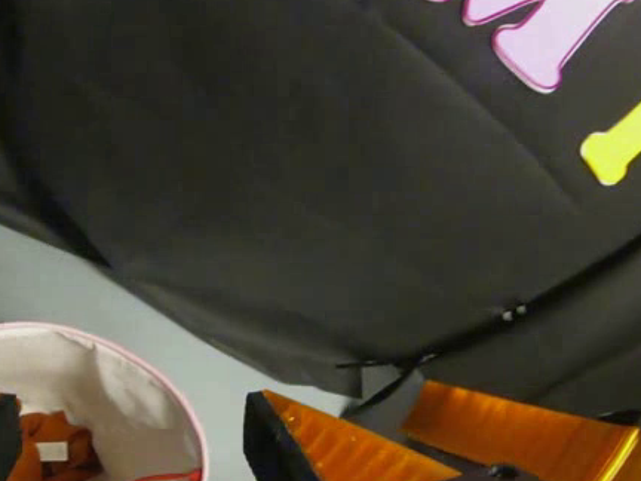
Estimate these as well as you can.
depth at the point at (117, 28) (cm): 54.7
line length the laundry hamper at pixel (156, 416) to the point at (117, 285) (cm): 56.9
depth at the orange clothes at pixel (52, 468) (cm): 60.9
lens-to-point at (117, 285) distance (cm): 104.5
